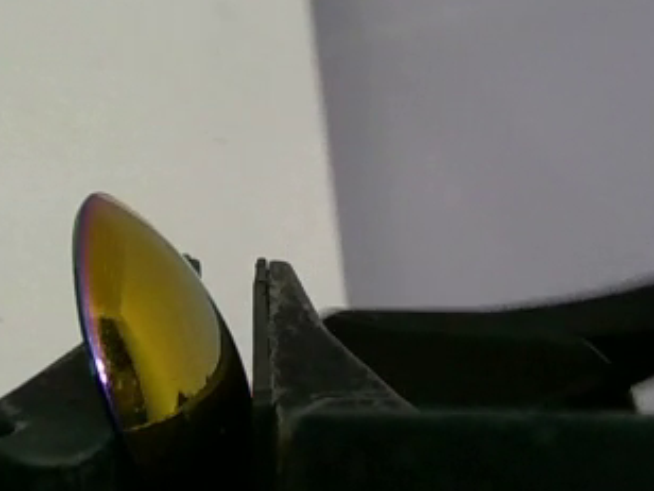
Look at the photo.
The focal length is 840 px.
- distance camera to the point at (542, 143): 77 centimetres.
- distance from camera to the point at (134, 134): 52 centimetres.
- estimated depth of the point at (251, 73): 68 centimetres.
